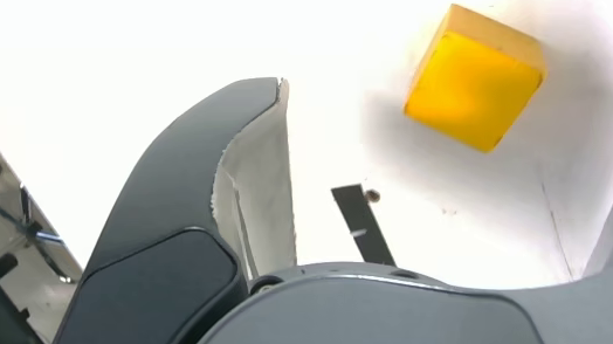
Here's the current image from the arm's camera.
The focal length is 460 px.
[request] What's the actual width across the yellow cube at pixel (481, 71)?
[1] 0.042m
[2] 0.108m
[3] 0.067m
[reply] 1
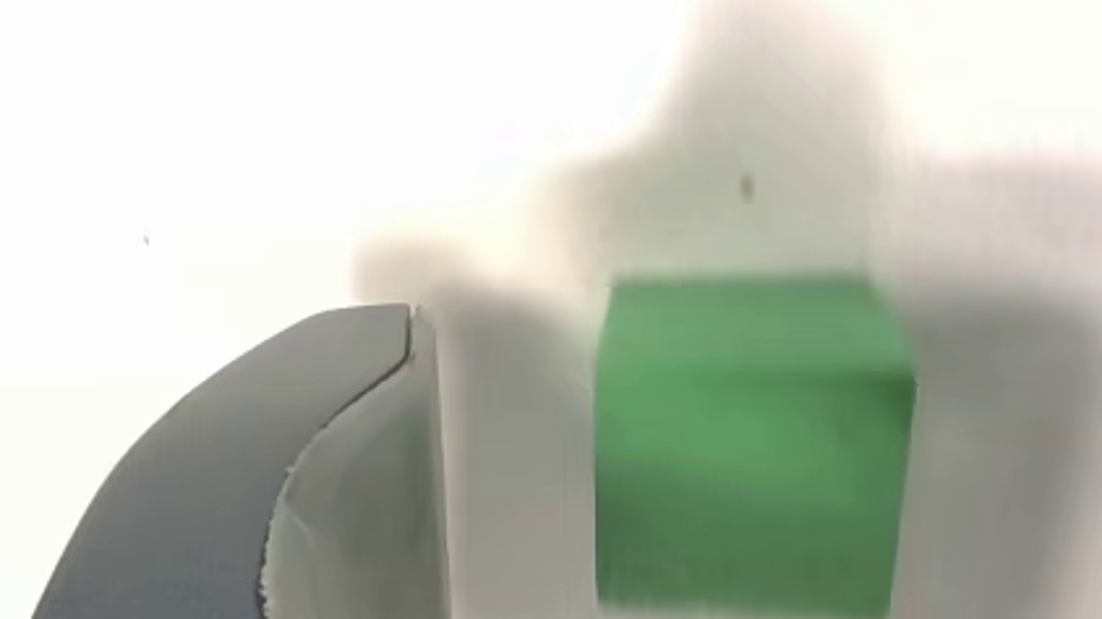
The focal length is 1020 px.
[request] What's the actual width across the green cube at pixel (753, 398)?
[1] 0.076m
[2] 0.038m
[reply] 2
